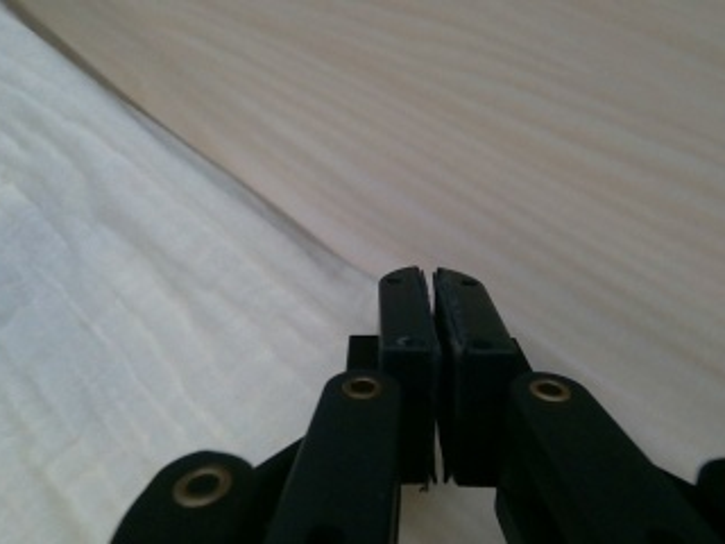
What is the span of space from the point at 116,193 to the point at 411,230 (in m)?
0.102

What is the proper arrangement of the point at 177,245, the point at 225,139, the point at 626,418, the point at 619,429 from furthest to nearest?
the point at 225,139 > the point at 177,245 > the point at 626,418 > the point at 619,429

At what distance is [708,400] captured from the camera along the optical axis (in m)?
0.125

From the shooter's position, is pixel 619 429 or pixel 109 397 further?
pixel 109 397

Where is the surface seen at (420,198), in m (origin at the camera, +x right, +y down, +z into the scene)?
(0.019, -0.024, 0.163)

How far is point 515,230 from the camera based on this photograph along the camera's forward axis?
155 mm

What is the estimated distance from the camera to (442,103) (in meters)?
0.183

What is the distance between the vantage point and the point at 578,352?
0.134 metres

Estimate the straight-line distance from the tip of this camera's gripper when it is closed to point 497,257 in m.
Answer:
0.049

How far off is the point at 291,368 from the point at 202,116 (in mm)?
107

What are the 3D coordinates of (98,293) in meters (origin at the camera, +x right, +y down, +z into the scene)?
(-0.081, 0.007, 0.153)

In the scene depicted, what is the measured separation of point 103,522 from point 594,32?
238mm

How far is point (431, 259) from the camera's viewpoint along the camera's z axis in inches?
5.96

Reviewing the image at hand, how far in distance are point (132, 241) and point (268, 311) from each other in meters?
0.054

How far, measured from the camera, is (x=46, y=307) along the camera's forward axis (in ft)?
0.497

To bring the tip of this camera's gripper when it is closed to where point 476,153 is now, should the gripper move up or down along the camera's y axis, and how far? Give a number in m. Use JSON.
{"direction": "up", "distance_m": 0.048}

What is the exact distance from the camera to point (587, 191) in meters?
0.160

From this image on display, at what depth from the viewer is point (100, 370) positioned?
140 mm

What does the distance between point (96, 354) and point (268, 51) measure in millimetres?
135

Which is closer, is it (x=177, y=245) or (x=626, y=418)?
(x=626, y=418)

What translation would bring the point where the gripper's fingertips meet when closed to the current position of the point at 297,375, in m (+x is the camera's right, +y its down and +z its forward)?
(-0.030, 0.022, 0.024)

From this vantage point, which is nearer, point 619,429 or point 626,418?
point 619,429

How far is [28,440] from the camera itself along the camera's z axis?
13.2cm

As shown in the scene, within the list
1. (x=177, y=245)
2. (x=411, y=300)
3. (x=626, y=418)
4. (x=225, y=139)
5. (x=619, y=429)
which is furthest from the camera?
(x=225, y=139)

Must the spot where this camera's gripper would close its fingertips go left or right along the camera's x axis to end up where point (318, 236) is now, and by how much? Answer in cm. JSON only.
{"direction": "left", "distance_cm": 2.6}

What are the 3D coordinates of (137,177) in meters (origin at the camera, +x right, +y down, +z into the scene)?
(-0.079, -0.033, 0.174)
